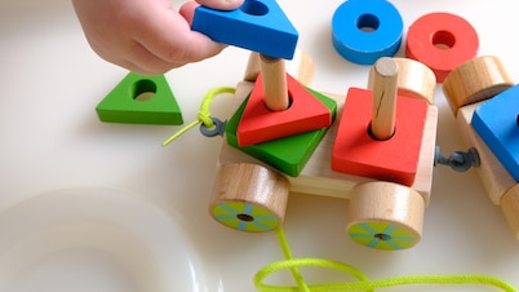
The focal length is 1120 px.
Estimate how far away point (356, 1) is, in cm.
64.6
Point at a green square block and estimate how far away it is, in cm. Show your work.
Pixel: (285, 146)
Opposite edges: (229, 144), (325, 133)
Apparent size = √((325 - 229)² + (144 - 133)²) = 97 px
True size ≈ 4.8 cm
Depth = focal length × true size / apparent size = 1120 × 4.8 / 97 = 55.4 cm
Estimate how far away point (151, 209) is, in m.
0.564
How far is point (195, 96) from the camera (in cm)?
61.2
